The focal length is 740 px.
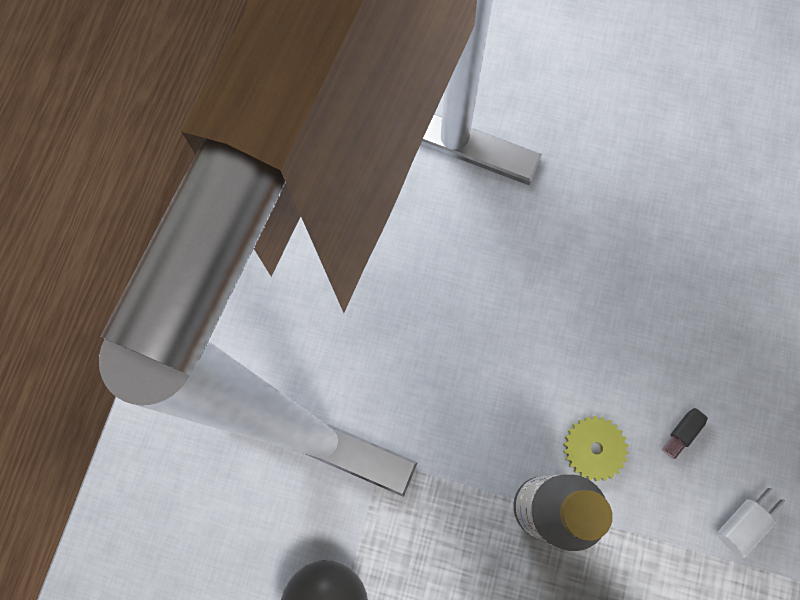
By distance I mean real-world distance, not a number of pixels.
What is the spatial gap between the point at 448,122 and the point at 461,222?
0.09m

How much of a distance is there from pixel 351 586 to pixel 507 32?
20.55 inches

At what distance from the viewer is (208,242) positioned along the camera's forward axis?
20.0 cm

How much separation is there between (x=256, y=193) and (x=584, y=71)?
0.58 meters

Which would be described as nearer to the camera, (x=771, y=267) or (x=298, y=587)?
(x=298, y=587)

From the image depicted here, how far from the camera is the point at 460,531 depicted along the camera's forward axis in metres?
0.60

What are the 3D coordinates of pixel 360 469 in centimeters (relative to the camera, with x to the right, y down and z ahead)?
(-3.2, 13.9, 60.7)

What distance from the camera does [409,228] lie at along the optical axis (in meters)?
0.67

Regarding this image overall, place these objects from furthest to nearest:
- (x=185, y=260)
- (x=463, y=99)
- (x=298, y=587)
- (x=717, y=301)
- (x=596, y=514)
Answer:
(x=717, y=301), (x=463, y=99), (x=298, y=587), (x=596, y=514), (x=185, y=260)

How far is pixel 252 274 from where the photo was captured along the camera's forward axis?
0.66 m

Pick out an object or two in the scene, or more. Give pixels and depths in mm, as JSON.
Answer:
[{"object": "plug", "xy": [748, 525], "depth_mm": 584}, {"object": "gear", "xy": [606, 442], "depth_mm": 614}]

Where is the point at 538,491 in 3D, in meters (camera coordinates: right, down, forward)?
(0.096, 0.133, 0.514)

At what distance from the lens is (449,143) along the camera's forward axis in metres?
0.67

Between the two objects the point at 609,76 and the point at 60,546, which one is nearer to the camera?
the point at 60,546

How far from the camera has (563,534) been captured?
1.576ft

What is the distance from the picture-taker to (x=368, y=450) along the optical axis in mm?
610

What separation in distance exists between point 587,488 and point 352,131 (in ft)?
1.07

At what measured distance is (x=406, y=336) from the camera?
2.120 feet
